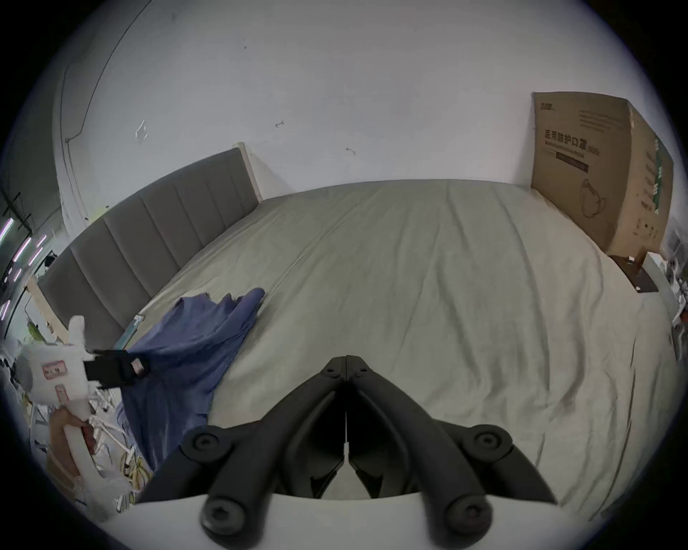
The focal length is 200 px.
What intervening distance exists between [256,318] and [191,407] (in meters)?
0.200

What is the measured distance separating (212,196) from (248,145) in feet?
1.341

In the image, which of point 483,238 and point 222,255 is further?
point 222,255

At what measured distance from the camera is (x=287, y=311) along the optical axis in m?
0.346

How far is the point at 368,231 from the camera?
513 millimetres

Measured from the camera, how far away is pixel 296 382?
0.791 feet

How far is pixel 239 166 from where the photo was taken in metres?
0.898

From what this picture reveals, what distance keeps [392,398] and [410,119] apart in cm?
99.3

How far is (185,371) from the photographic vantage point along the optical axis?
252 millimetres

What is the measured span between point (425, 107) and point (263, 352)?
102.5 centimetres

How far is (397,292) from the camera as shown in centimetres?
33.4

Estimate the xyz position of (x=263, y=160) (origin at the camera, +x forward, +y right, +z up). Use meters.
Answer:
(0.967, -0.449, 0.640)

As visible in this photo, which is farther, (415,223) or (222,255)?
(222,255)

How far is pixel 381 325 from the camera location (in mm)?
289

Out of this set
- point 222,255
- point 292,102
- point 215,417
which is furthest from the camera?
point 292,102

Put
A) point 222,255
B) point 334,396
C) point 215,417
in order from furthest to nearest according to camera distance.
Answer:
point 222,255
point 215,417
point 334,396

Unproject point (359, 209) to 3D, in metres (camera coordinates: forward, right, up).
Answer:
(0.641, 0.050, 0.215)

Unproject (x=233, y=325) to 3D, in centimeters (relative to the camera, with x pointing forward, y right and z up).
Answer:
(30.8, -18.9, -8.5)

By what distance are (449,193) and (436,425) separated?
30.22 inches

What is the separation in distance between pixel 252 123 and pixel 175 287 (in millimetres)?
911

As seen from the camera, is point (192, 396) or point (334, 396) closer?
point (334, 396)

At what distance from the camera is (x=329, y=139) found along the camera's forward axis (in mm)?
834

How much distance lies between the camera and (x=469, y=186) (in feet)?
2.273
